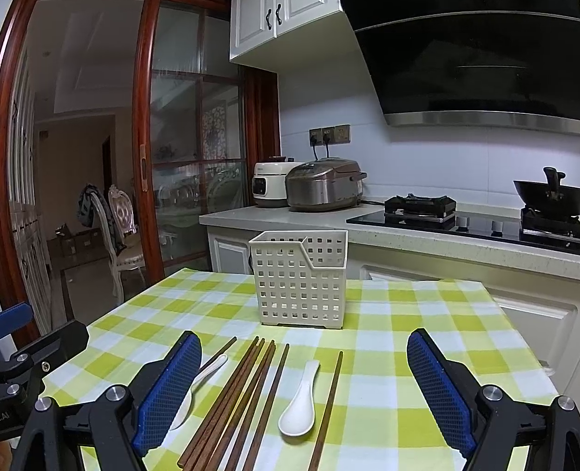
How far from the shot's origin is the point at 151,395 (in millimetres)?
75

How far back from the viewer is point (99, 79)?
338.1cm

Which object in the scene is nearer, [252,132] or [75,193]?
[252,132]

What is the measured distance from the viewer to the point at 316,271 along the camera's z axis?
43.3cm

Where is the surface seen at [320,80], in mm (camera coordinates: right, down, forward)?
(160, -864, 1426)

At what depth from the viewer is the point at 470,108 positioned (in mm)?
863

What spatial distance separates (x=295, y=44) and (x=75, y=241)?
530.8 centimetres

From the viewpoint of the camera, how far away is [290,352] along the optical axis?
0.395m

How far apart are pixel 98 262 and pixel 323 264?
15.149 feet

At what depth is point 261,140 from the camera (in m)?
1.716

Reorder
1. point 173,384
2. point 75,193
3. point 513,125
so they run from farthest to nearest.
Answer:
point 75,193, point 513,125, point 173,384

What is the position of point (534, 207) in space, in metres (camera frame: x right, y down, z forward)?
(0.716, -0.102, 0.619)

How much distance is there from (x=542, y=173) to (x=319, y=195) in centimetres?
93.7

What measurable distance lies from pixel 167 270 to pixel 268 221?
2.370ft

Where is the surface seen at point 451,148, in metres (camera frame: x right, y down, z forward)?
(0.679, -0.383, 1.045)

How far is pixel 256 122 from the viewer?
5.498 feet

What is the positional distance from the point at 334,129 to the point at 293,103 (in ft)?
1.149

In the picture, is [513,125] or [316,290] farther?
[513,125]

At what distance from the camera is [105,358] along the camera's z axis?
370mm

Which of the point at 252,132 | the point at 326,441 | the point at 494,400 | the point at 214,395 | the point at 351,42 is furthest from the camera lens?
the point at 252,132

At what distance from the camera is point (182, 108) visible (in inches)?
53.44

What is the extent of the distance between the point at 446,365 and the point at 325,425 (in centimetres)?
23.0

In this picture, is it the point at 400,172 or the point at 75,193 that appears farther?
the point at 75,193
